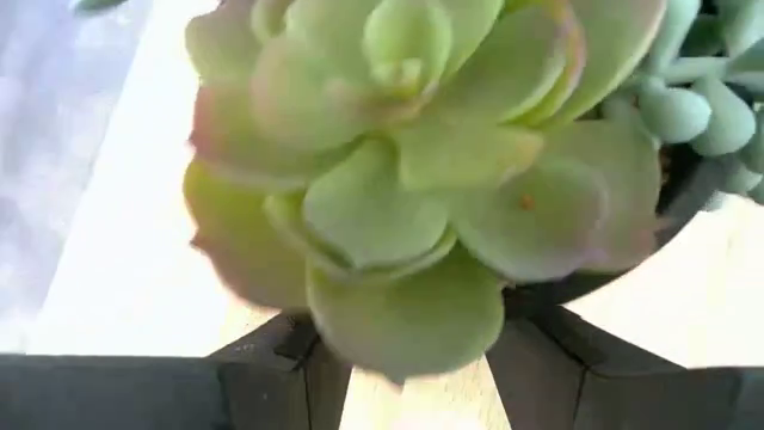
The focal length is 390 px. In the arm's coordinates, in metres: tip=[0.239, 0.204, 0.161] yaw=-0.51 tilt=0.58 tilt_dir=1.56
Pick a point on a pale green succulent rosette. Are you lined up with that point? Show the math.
Pale green succulent rosette: at (404, 183)
Going straight down, the gripper lands at: (475, 280)
Gap right in the image ≈ 0.009 m, after correcting for the viewing angle (in raw pixels, the point is left of the landing spot)
Gap up in the image ≈ 0.017 m
Image right, in the arm's axes = (cos(yaw), sin(yaw)) = (cos(-0.51), sin(-0.51)) = (0.873, -0.488)
Image up, in the arm's axes = (-sin(yaw), cos(yaw)) = (0.488, 0.873)
Move = gap right × image right + gap up × image up = 0.009 × (0.873, -0.488) + 0.017 × (0.488, 0.873) = (0.016, 0.010) m
New position = tip + move = (0.239, 0.204) + (0.016, 0.010) = (0.255, 0.214) m
Length of the move = √(0.016² + 0.010²) = 0.019 m
Lined up (within 0.02 m)? 0.019 < 0.02, so yes
